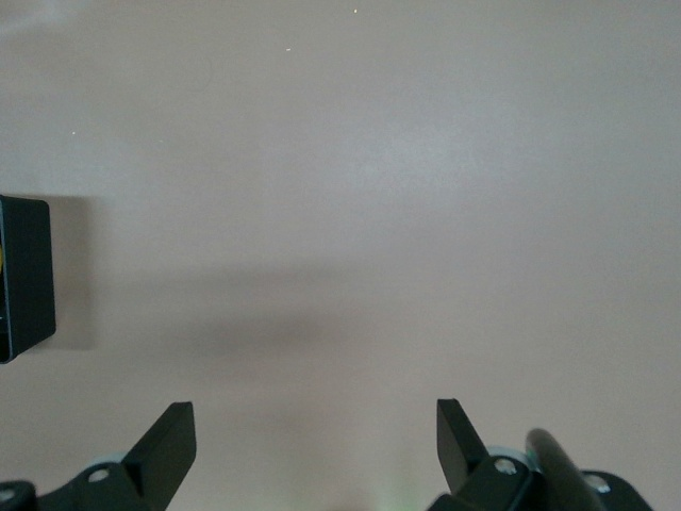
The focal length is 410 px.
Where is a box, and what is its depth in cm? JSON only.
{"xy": [27, 277], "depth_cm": 59.4}
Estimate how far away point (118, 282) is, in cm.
67.0
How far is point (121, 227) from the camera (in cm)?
65.7
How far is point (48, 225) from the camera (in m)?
0.646
